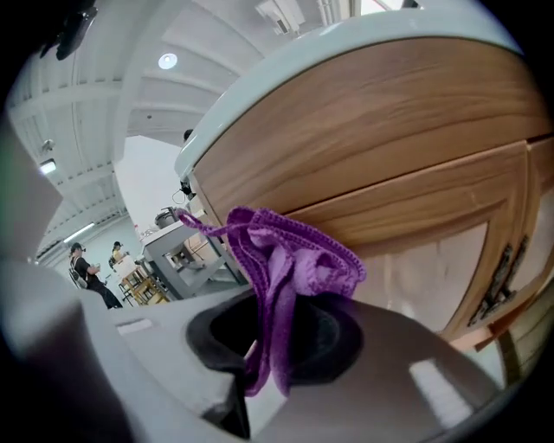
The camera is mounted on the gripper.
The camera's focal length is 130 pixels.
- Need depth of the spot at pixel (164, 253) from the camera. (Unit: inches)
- Depth: 20.7in.
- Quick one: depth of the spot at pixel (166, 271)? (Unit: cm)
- Somewhere near 51.9cm.
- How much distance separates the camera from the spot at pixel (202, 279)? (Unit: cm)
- The depth is 65.9cm.
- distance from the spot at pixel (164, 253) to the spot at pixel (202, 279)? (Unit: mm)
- Straight line: 262mm.
